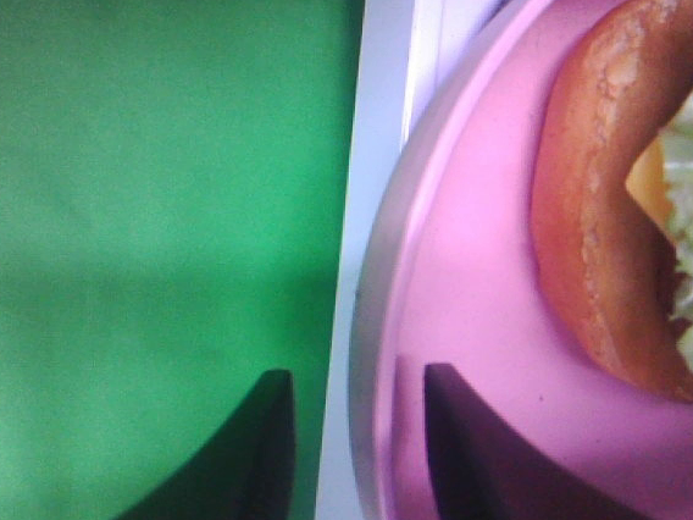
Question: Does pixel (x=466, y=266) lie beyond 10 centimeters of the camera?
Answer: yep

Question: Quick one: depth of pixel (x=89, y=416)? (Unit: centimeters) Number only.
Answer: 16.6

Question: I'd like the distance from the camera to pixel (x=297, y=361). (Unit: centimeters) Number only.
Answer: 19.9

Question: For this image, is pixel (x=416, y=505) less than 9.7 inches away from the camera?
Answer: yep

